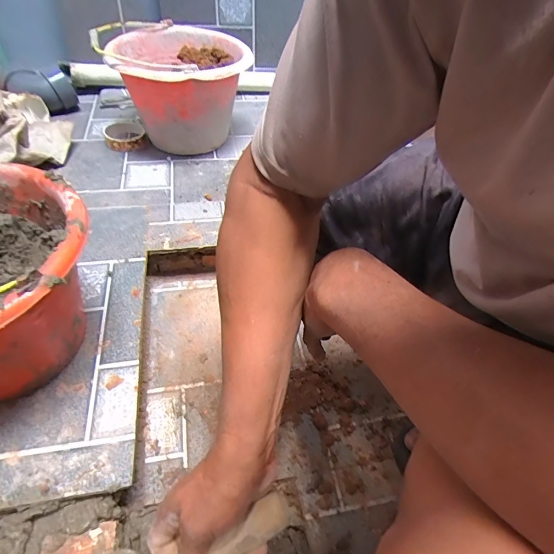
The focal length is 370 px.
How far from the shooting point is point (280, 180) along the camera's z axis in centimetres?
30.5

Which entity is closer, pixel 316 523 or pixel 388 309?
pixel 388 309

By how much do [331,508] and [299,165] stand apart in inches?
17.55

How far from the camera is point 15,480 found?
0.419m

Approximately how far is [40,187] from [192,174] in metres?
0.368

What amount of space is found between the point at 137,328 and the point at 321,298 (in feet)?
1.178

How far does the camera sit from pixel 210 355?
62.0 cm

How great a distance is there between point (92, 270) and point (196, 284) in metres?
0.181

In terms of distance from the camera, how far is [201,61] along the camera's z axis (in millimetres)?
833

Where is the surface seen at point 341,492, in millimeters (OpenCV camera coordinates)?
(87, 292, 504)

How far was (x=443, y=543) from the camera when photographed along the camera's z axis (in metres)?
0.205

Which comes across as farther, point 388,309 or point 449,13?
point 388,309

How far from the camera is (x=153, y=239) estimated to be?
676 millimetres

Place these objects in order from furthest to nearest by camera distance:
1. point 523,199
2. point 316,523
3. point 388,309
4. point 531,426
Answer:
1. point 316,523
2. point 388,309
3. point 523,199
4. point 531,426

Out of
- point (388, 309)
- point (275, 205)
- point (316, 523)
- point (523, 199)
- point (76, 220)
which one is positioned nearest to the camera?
point (523, 199)

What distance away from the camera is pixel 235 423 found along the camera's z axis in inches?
12.83

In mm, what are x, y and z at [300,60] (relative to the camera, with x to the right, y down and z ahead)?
(16, -144, 248)

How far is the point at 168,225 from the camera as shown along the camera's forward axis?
0.697m

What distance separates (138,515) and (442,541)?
0.413 meters

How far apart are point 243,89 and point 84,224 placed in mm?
839

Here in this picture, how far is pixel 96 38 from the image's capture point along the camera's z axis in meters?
0.732

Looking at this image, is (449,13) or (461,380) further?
(461,380)

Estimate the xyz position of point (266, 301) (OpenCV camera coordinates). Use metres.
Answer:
(-0.009, 0.022, 0.329)
